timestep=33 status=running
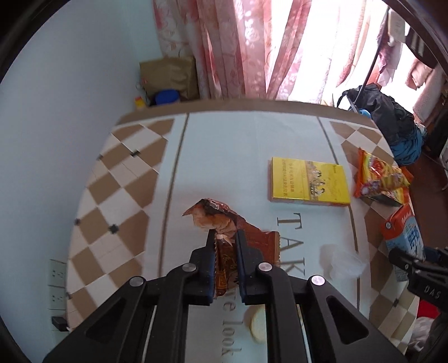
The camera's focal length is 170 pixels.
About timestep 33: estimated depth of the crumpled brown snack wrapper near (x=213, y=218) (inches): 5.6
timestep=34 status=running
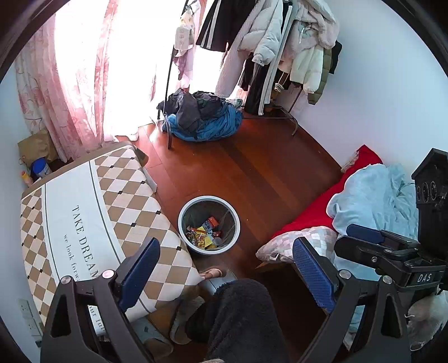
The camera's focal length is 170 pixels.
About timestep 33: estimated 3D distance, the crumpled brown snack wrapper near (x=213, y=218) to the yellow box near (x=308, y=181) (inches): 4.6
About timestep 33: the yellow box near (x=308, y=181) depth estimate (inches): 7.2
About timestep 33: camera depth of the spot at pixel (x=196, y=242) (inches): 6.8
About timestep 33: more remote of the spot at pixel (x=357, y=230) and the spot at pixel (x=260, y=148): spot at pixel (x=260, y=148)
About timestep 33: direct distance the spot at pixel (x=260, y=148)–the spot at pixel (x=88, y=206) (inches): 10.6
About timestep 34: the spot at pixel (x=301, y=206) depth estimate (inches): 47.0
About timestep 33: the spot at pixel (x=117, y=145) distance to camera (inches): 9.9
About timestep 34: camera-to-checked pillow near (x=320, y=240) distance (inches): 19.2
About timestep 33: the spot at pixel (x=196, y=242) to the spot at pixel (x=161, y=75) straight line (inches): 35.8
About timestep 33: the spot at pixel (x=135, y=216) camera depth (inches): 7.5
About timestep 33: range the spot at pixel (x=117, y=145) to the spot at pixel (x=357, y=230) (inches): 15.1
